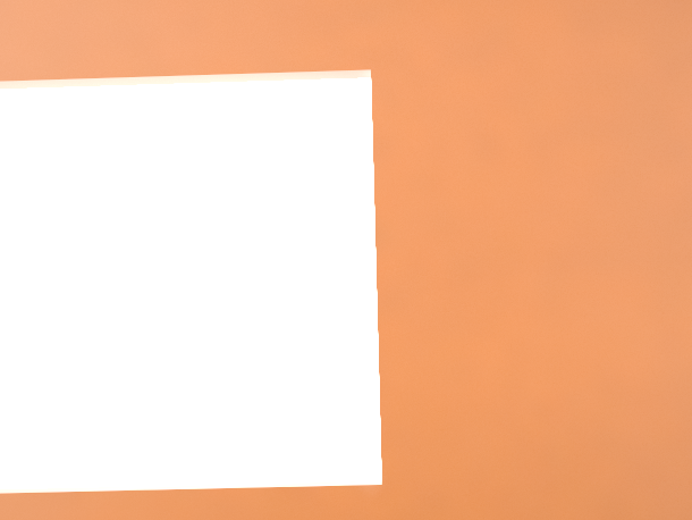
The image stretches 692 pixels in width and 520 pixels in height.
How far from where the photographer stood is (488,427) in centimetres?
323

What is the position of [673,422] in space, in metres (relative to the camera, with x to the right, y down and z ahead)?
(1.05, 0.52, 3.21)

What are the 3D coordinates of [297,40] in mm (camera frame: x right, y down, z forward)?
(-160, -731, 3361)

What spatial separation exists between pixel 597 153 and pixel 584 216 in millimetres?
211

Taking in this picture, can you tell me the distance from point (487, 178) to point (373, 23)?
0.64m

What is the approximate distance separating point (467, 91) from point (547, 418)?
3.60 ft

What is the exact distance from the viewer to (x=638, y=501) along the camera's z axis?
10.5 feet

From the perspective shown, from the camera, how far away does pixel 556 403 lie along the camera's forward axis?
3.23 metres

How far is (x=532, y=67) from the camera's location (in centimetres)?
333

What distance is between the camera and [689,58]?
331cm

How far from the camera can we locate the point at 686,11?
333 cm

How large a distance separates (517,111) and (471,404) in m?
0.97

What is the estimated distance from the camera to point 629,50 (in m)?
3.32

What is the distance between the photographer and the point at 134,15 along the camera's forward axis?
339cm

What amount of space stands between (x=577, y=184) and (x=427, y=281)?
59 centimetres

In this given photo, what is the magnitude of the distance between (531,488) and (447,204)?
3.12 ft

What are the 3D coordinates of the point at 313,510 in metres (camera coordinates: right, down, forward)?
(-0.10, 0.80, 3.22)

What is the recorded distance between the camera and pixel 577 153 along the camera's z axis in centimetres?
330
